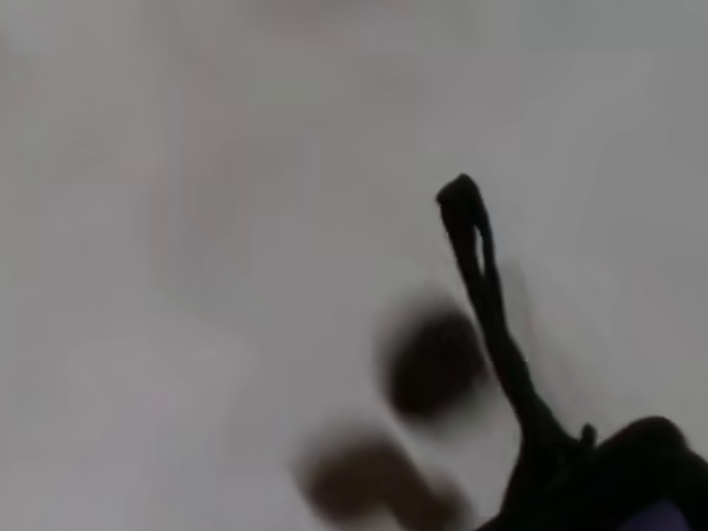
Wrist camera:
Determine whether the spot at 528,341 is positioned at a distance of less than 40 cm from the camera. Yes
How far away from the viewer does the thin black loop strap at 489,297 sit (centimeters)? 31.2 cm
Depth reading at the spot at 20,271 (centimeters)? 30.4 cm
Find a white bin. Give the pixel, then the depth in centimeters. I don't see a white bin.
